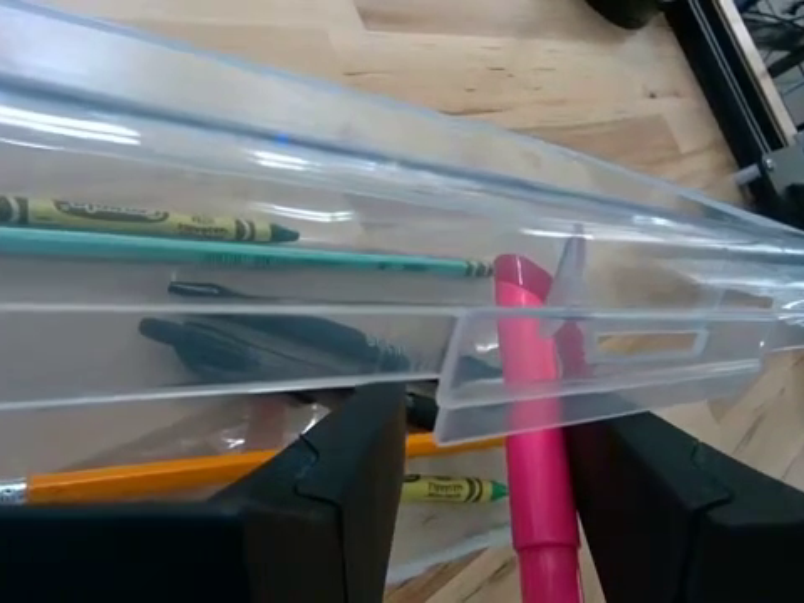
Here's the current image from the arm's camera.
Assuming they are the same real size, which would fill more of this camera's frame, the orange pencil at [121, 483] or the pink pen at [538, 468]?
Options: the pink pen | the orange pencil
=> the pink pen
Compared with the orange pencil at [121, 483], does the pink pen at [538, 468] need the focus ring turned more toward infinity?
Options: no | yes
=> no
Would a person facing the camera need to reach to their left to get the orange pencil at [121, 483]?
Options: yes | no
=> no
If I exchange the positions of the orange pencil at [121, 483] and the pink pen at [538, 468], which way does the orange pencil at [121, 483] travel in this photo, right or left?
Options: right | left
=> right
